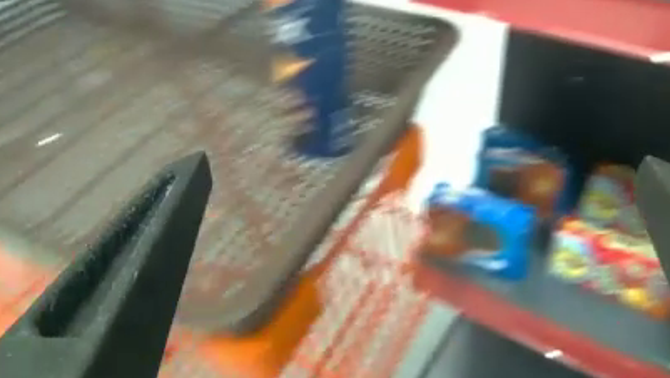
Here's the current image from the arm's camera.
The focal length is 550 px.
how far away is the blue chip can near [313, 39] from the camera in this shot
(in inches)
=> 15.3 in.
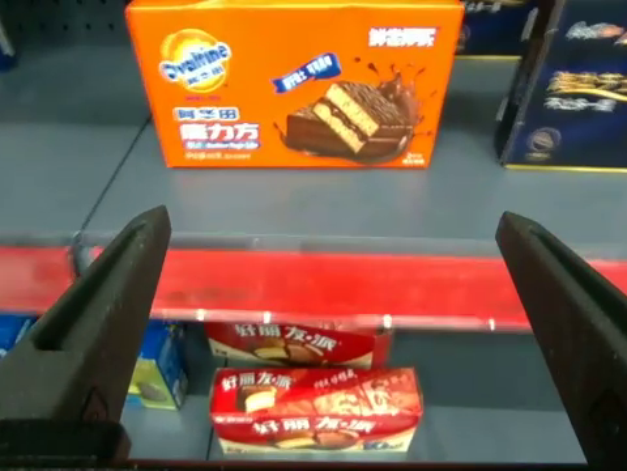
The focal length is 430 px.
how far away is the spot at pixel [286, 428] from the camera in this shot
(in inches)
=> 19.2 in.
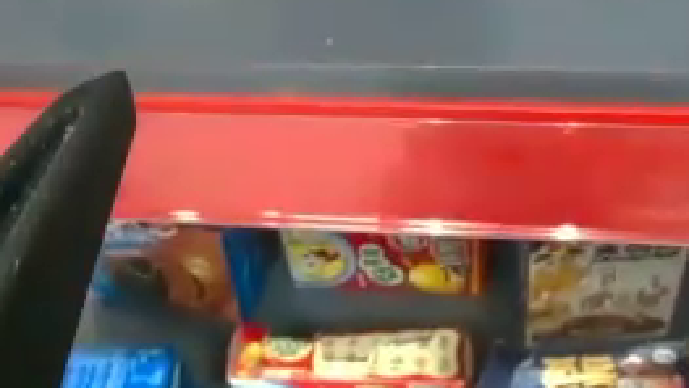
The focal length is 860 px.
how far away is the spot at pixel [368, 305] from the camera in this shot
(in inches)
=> 23.0 in.
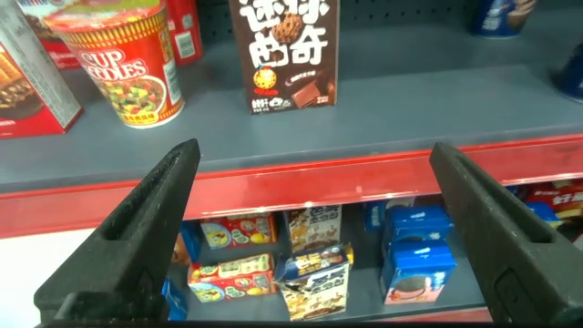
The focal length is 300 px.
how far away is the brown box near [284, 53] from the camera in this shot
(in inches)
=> 9.7 in.
